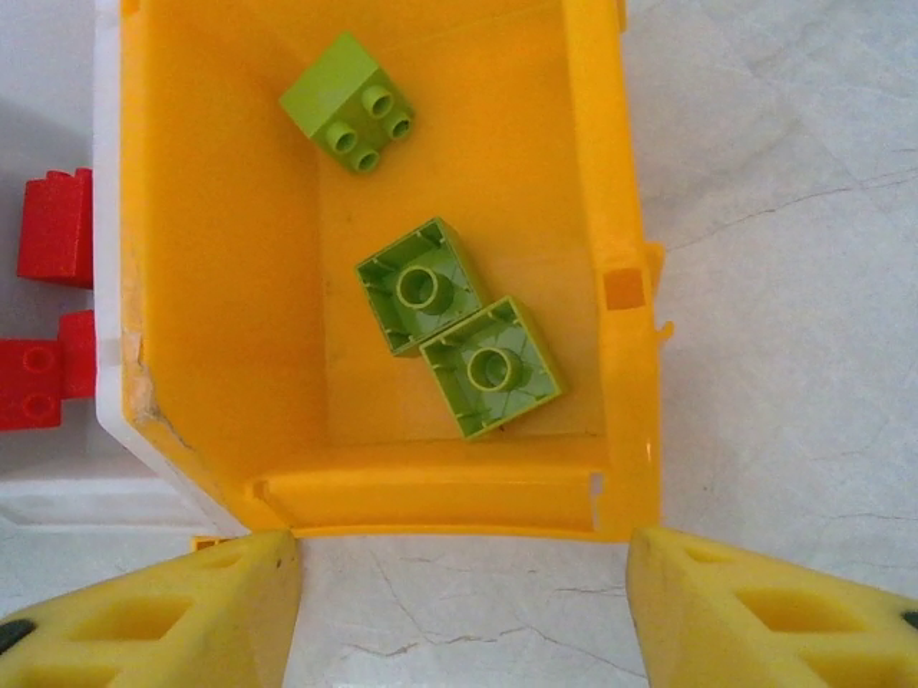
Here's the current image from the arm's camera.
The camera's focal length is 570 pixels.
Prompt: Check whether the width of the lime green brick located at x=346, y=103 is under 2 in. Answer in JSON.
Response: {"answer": true}

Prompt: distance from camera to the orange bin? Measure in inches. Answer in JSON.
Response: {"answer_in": 6.6}

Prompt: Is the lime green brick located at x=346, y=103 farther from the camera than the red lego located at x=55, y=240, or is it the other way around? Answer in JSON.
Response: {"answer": "red lego"}

